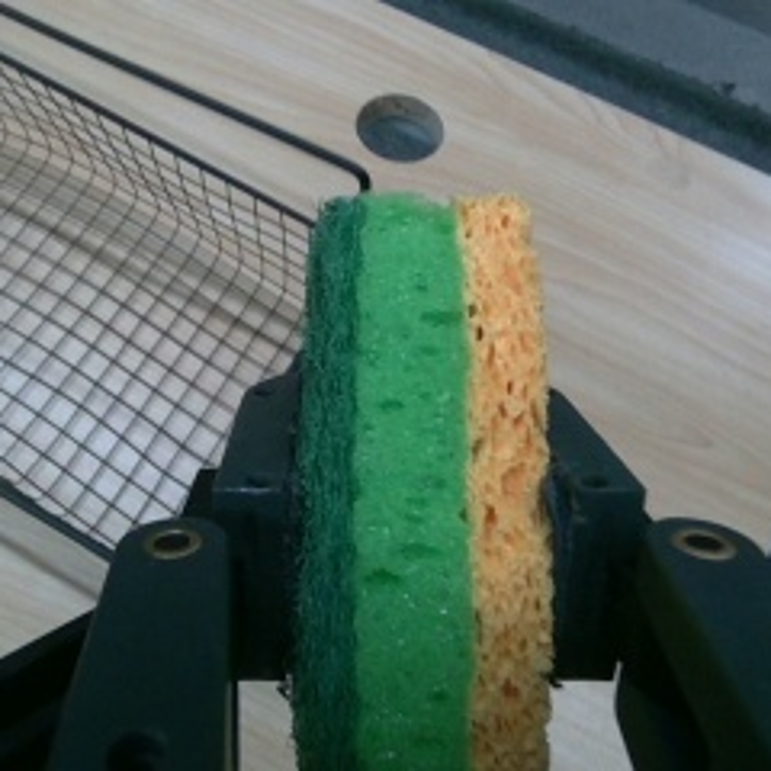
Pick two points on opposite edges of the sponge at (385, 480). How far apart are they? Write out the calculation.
True size ≈ 2.6 cm
Edges: (301, 479), (539, 484)
Apparent size = √((539 - 301)² + (484 - 479)²) = 238 px
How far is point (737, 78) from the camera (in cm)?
127.0
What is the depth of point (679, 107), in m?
1.266
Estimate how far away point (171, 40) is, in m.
0.401
